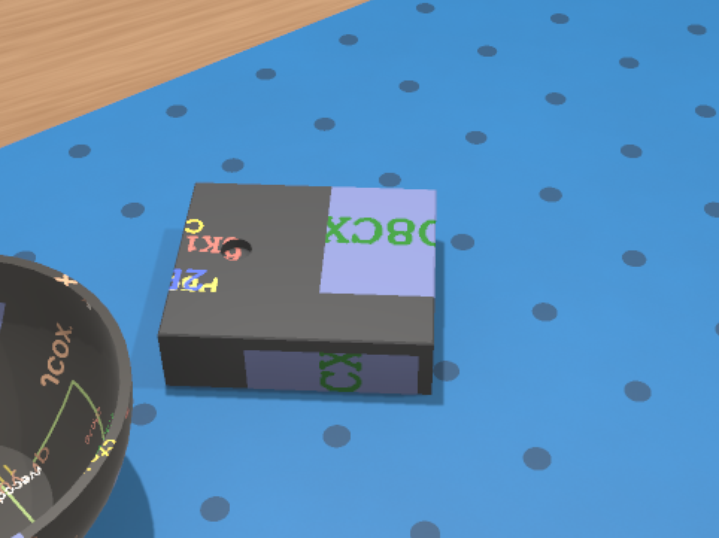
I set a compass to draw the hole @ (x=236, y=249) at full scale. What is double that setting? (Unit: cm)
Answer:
Roughly 1 centimeter
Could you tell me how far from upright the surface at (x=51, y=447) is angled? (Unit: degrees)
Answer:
Roughly 44 degrees
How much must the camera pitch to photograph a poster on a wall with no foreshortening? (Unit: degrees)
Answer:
Roughly 45 degrees
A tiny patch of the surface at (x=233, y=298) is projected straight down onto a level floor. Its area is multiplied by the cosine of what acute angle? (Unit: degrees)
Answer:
Roughly 0 degrees
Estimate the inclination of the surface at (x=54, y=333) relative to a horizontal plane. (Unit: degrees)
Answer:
Roughly 71 degrees
